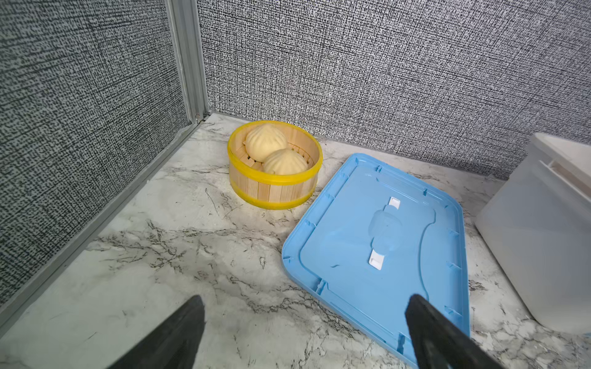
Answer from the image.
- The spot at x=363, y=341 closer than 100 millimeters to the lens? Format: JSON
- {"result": false}
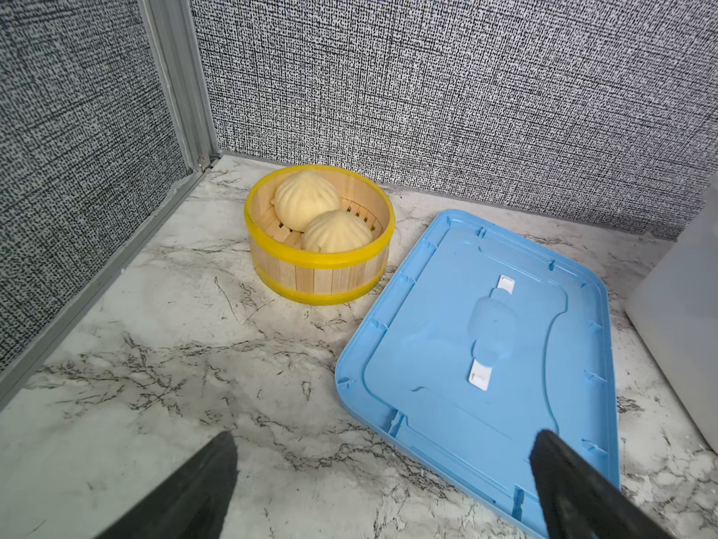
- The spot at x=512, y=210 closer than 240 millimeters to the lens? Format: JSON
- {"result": false}
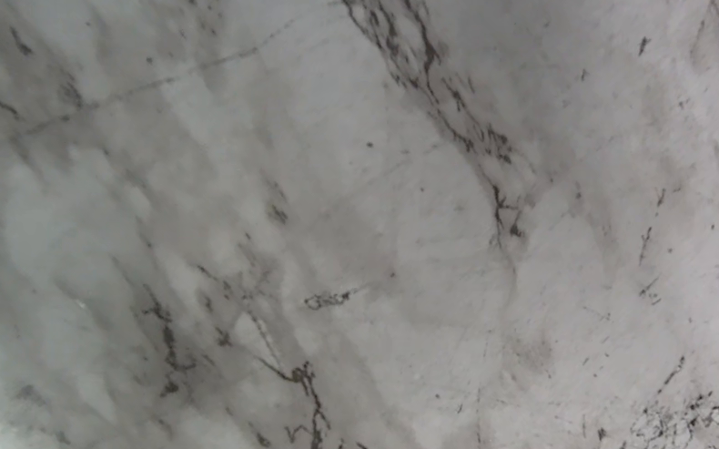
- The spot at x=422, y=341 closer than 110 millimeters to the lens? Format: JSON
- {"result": false}
